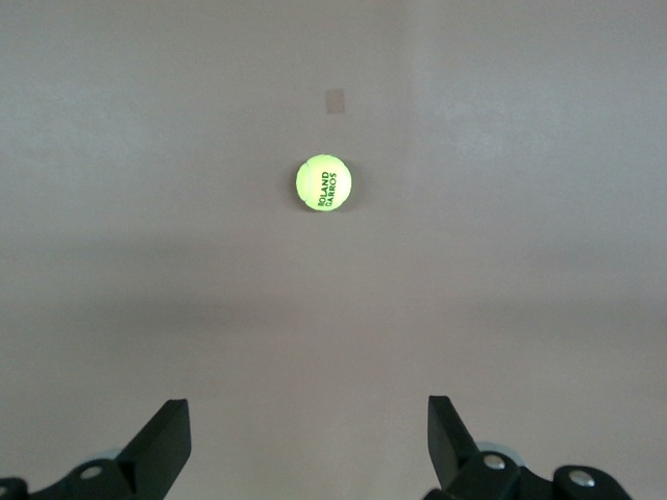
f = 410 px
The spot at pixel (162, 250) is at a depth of 55cm.
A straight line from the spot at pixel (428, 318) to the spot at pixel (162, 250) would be 38cm long.
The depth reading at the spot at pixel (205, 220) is 54cm.
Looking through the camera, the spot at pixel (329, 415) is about 60cm away.
